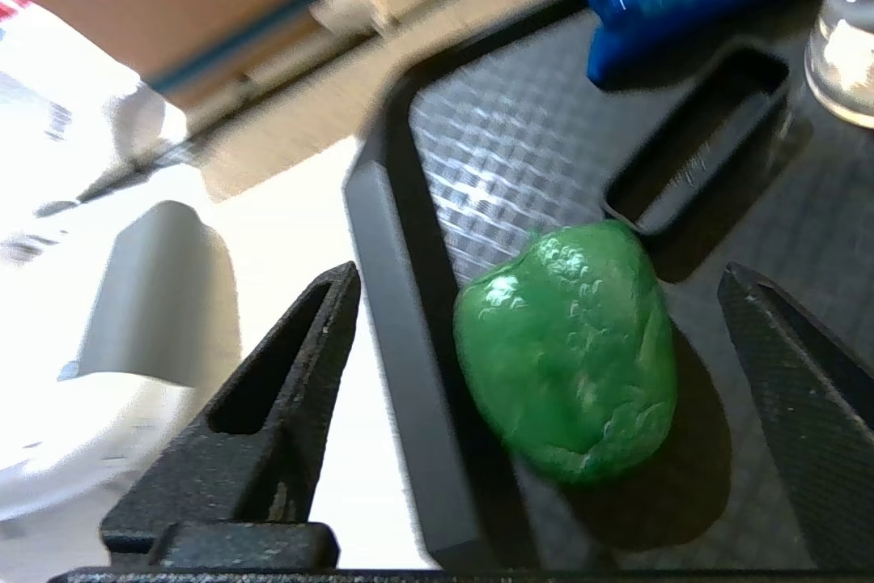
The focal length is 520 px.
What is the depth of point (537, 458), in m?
0.19
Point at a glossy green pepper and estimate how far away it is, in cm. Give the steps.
Location: (560, 314)
Edges: (530, 247), (616, 473)
Apparent span = sqrt((616 - 530)^2 + (473 - 247)^2) = 242 px
True span ≈ 9.0 cm
Depth = focal length * true span / apparent span = 520 * 9.0 / 242 = 19.3 cm
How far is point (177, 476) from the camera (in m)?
0.07
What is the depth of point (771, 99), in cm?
24.1
